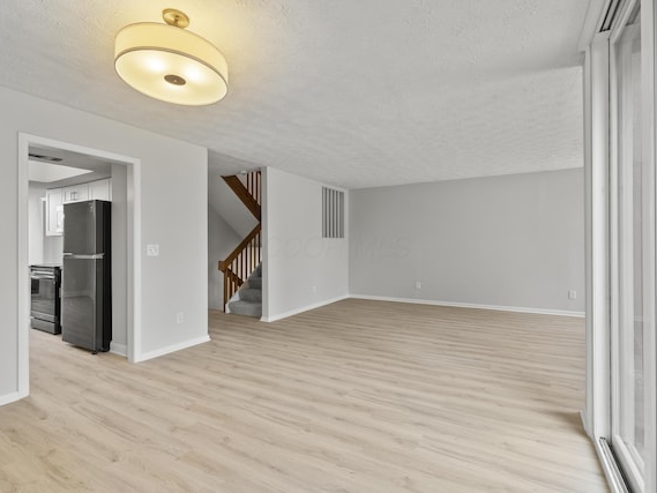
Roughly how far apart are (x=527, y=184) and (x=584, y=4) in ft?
15.0

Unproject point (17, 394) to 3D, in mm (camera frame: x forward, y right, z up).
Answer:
(2516, -2363, -1128)

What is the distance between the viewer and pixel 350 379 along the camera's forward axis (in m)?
2.85

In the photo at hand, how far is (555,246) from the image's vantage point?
5.41 m

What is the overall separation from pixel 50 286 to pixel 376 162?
16.0ft

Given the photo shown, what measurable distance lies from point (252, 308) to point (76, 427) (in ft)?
11.2

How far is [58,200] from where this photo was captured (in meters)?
5.07

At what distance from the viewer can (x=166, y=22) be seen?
174 centimetres

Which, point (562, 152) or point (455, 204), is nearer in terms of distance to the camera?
point (562, 152)

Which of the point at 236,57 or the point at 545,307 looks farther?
the point at 545,307

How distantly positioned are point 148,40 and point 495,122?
3.05m

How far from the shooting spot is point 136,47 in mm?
1560

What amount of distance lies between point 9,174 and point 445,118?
3.66 metres

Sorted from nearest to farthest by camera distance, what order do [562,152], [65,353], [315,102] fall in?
1. [315,102]
2. [65,353]
3. [562,152]

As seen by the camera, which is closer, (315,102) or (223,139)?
(315,102)

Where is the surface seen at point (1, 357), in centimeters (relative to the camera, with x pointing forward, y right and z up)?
(247, -244, -83)

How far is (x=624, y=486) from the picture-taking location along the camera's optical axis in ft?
4.73

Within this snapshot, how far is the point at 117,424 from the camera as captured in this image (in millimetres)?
2149

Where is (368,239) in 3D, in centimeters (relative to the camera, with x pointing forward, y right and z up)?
(715, 92, 15)

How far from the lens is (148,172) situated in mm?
3432

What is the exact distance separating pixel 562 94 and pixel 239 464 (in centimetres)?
350

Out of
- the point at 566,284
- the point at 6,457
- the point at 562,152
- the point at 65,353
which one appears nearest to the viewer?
the point at 6,457

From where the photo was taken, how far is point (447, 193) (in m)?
6.27
